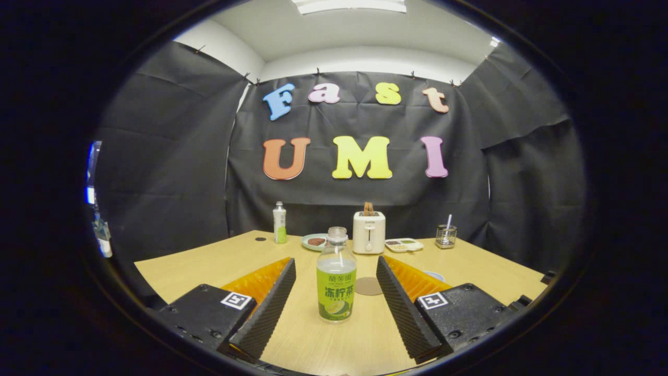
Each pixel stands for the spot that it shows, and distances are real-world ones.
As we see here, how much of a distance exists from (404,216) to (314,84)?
126.2 cm

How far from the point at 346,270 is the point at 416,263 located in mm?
385

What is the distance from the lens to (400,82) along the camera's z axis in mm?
1006

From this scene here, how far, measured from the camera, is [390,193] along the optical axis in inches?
35.86

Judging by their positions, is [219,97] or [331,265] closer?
[331,265]

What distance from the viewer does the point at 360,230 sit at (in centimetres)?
61.5

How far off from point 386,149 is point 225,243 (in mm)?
1036

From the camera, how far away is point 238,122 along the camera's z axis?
95.6 centimetres

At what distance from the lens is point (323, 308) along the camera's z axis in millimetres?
205

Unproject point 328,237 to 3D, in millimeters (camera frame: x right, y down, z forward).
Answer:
(-14, 75, 228)

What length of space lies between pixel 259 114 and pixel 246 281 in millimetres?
1297

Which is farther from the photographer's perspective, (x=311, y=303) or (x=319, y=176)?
(x=319, y=176)

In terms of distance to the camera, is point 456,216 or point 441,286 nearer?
point 441,286

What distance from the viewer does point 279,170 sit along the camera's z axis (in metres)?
0.974

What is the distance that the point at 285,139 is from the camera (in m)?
1.006

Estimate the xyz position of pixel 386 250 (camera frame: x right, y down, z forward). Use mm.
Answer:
(199, 283, 645)

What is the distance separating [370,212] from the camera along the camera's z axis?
2.220 ft
